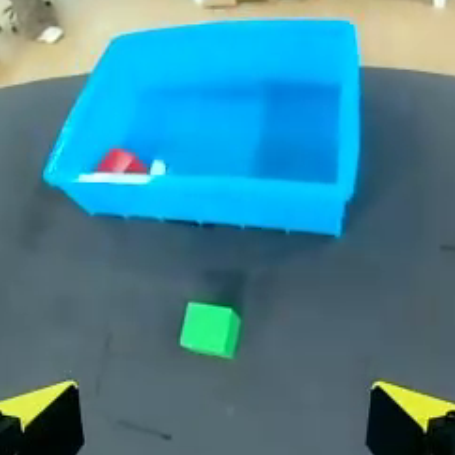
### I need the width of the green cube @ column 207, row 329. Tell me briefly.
Best guess: 3.5 cm.

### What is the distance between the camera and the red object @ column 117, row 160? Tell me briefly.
Roughly 31.9 cm from the viewpoint.

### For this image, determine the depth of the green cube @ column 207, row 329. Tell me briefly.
Maybe 25.1 cm.

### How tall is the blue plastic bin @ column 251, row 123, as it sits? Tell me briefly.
It stands 6.9 cm high.

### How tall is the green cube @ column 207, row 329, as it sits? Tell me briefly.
It stands 2.8 cm high.

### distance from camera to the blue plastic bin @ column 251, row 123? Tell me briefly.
34.1 cm.

